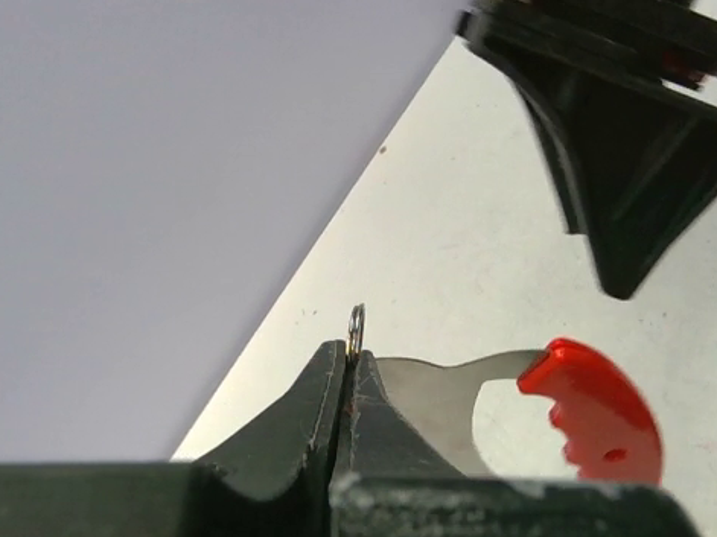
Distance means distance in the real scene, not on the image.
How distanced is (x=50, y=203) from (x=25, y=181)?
3.3 centimetres

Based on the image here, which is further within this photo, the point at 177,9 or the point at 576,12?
the point at 177,9

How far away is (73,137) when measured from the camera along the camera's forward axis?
2.157 feet

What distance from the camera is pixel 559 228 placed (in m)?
0.582

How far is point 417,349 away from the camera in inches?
23.98

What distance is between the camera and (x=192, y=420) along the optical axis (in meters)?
0.790

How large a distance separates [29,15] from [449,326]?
530mm

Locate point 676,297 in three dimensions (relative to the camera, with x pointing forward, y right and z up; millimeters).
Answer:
(462, 249, -23)

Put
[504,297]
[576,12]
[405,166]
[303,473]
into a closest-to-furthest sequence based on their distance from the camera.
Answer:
[303,473]
[576,12]
[504,297]
[405,166]

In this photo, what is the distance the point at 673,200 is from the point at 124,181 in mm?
624

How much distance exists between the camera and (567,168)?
22.3cm

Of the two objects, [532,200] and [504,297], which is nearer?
[504,297]

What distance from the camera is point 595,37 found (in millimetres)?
190

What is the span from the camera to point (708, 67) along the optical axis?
196mm

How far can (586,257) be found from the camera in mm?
541

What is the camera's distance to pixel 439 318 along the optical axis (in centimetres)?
61.5

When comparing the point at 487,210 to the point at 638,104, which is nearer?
the point at 638,104

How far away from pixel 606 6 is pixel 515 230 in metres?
0.441

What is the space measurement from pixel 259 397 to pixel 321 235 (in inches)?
9.91

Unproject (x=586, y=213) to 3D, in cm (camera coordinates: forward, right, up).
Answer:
(22.3, 8.5, 2.0)

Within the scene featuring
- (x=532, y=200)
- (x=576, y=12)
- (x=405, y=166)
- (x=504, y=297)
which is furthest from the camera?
(x=405, y=166)

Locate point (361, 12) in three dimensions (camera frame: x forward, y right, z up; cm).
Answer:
(85.6, 0.5, 36.1)

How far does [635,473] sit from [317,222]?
0.723 m
